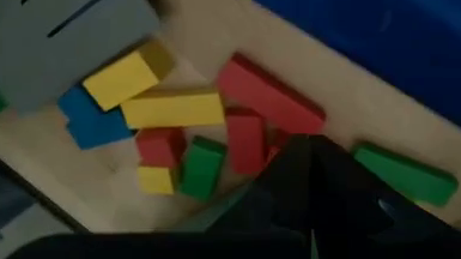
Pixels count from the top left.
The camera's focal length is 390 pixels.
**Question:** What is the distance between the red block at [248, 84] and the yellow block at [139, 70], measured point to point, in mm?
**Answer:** I get 87 mm.

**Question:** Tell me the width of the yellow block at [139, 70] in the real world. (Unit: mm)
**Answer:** Around 31 mm, I'd say.

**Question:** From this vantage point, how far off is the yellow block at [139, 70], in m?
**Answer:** 0.305 m or so.

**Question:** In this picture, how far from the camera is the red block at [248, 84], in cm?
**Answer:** Maybe 30.4 cm.

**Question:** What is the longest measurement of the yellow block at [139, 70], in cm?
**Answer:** About 7.2 cm.

